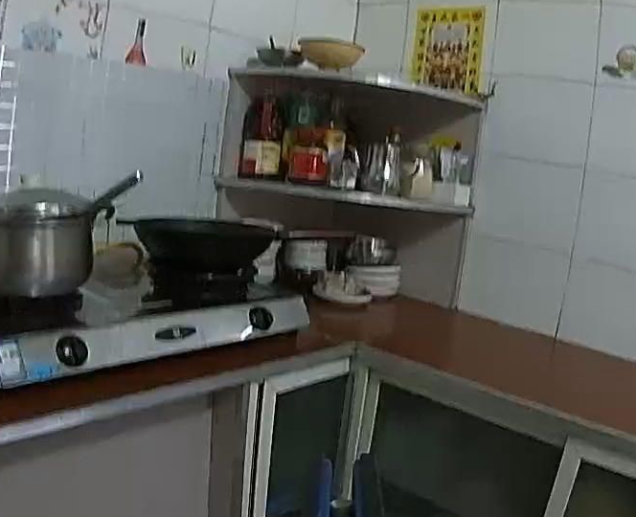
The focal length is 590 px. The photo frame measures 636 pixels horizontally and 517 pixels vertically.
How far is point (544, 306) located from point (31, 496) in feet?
4.57

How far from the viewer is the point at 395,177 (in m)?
1.64

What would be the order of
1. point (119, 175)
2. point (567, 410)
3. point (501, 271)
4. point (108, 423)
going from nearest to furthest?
point (108, 423), point (567, 410), point (119, 175), point (501, 271)

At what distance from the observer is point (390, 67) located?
1928 millimetres

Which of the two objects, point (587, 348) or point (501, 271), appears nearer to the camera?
point (587, 348)

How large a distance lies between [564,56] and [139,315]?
1341 millimetres

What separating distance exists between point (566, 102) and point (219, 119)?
3.247 ft

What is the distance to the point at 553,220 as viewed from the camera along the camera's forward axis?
5.204 feet

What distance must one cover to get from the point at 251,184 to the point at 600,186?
0.97 metres

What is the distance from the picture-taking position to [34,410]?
2.532ft

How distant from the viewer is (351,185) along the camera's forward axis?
1.64m

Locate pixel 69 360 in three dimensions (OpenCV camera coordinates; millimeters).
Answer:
(-389, 150, 857)

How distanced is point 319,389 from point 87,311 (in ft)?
1.76

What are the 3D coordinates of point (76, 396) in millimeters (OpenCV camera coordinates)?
(-372, 203, 833)

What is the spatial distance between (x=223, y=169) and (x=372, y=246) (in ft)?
1.67

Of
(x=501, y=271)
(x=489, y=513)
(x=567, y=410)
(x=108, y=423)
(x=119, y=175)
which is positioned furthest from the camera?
(x=501, y=271)

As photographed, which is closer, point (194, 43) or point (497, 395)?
point (497, 395)

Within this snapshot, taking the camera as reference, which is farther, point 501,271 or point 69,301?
point 501,271

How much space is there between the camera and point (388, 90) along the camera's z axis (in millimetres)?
1621

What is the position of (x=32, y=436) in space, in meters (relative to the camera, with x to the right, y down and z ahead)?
(-0.407, 0.239, 0.737)

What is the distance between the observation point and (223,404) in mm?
1119

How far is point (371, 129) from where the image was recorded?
1.83m

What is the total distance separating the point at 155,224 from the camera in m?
1.23
